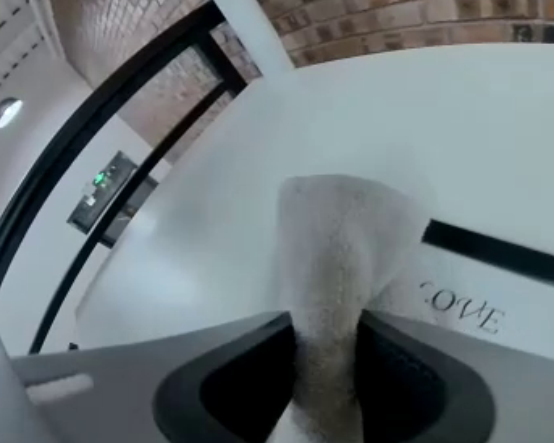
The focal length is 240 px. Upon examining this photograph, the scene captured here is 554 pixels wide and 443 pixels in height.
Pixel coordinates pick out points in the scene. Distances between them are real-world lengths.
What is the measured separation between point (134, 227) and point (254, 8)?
56.7 cm

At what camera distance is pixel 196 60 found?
3.661 feet

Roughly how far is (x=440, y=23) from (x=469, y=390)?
64.0 cm

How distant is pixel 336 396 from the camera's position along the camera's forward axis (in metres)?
0.09

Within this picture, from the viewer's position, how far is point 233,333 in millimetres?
85

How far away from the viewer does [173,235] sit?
320 mm

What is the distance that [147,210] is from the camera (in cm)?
42.0

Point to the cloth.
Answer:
[330,256]

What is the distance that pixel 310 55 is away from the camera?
67.7 centimetres

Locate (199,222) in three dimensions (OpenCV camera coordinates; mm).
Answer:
(-94, 2, 299)

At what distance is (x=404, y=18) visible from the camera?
15.36 inches

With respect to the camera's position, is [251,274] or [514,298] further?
[251,274]

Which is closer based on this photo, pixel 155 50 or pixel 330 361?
pixel 330 361

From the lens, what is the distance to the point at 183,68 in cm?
125.7

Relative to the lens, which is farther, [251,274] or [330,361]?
[251,274]

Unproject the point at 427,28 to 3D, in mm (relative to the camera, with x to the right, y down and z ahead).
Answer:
(323, -440, 374)

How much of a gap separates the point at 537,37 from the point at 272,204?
1.965ft

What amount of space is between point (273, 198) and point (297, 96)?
195 millimetres
